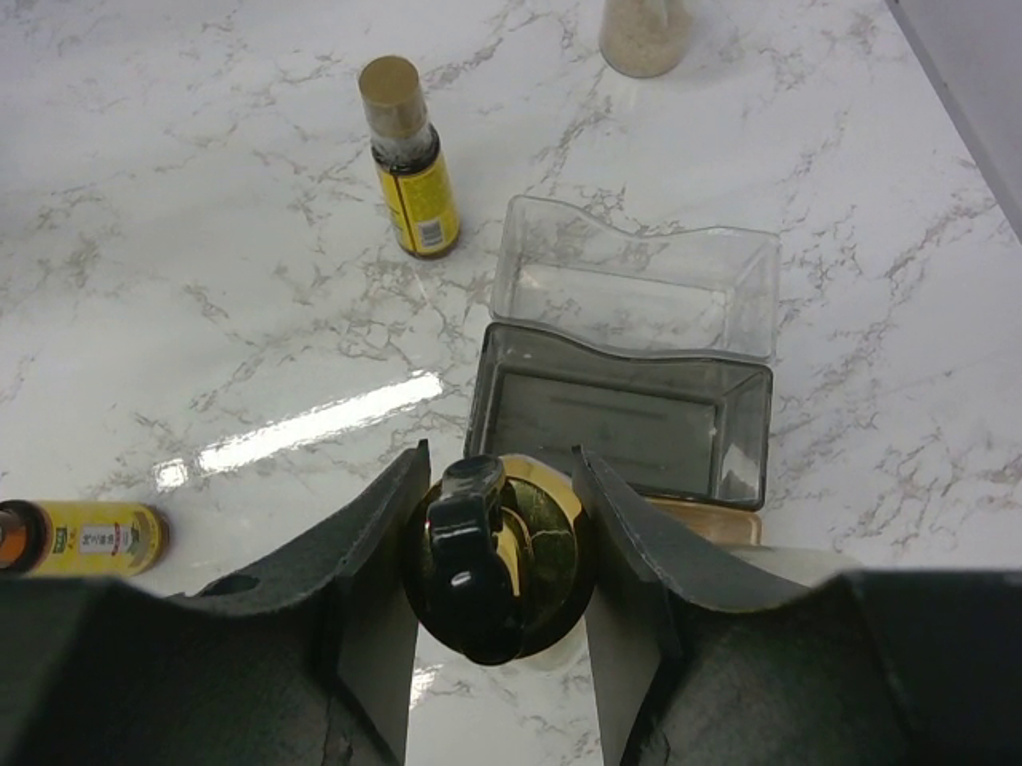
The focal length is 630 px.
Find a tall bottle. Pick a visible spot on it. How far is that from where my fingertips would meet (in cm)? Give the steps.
Where the fingertips would meet: pixel (500, 471), depth ≈ 14.9 cm
Tall bottle: pixel (406, 142), depth ≈ 30.9 cm
Ahead = object depth - fingertip depth = 30.9 - 14.9 = 16.0 cm
Right of the fingertips ≈ -4.9 cm
Down from the fingertips ≈ -14.1 cm
Distance = √(ahead² + right² + down²) = √(16.0² + (-4.9)² + (-14.1)²) = 21.9 cm
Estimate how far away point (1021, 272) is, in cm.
42.5
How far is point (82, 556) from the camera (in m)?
0.309
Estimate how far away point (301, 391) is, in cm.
40.8
